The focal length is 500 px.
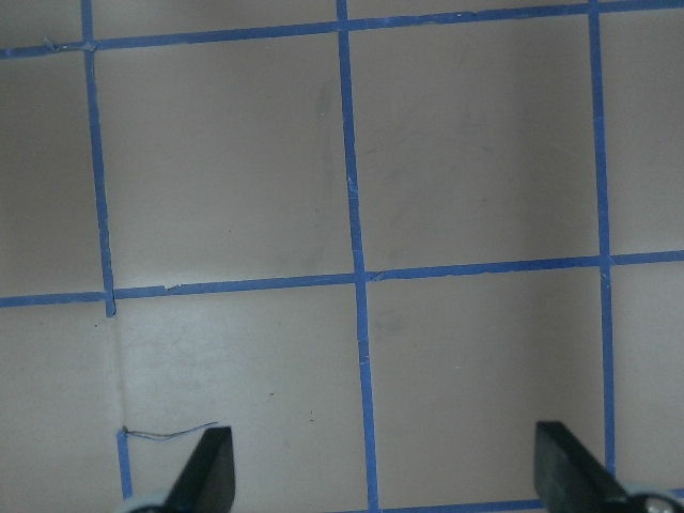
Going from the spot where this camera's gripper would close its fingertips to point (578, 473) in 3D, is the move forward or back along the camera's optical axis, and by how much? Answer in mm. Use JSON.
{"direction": "back", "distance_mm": 42}

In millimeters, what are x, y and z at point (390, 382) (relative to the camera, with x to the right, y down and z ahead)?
(46, 124, 492)

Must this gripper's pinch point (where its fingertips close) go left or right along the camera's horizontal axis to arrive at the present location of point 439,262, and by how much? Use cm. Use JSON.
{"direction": "right", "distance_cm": 8.1}

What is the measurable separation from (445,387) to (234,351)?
0.211 metres

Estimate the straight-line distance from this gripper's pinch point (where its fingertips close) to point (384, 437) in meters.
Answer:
0.358

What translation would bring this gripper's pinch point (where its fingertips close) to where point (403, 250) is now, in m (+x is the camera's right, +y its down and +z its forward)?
(0.046, -0.063, 0.323)

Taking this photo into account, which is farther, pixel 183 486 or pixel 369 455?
pixel 369 455

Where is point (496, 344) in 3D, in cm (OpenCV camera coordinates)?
(15.0, 8.7, 48.9)

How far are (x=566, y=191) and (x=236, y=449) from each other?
411mm

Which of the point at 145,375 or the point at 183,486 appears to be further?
the point at 145,375

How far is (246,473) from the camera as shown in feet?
1.637

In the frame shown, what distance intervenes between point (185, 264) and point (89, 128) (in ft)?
0.522

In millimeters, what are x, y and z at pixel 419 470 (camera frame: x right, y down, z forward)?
(75, 215, 498)

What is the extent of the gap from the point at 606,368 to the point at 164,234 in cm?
45.4

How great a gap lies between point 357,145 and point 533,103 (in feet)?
0.566

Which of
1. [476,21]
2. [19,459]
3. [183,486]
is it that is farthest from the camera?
[19,459]

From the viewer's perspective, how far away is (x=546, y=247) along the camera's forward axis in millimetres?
482

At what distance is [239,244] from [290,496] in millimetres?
258

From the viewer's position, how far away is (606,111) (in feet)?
1.553

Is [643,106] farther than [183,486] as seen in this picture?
Yes

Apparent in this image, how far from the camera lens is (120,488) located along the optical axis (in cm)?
50.1

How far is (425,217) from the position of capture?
48.1 centimetres

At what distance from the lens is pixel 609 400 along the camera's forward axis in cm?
49.2

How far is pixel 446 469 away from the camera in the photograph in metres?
0.497

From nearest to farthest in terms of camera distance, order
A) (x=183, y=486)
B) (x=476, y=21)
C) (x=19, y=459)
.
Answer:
(x=183, y=486), (x=476, y=21), (x=19, y=459)

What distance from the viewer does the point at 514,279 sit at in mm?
484

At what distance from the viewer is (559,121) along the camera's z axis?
47.4 centimetres
